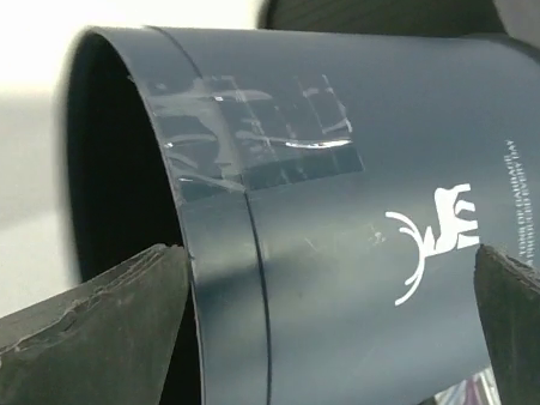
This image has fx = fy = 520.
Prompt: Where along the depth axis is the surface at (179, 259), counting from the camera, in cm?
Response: about 14.3 cm

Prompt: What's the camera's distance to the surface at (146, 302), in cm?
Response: about 12.1 cm

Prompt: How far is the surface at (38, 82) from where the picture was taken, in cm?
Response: about 45.6 cm

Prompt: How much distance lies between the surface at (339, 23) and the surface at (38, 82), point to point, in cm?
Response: about 30.4 cm

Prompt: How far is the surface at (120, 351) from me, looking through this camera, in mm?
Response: about 108 mm

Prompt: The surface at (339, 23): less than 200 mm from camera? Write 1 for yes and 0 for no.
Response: 0

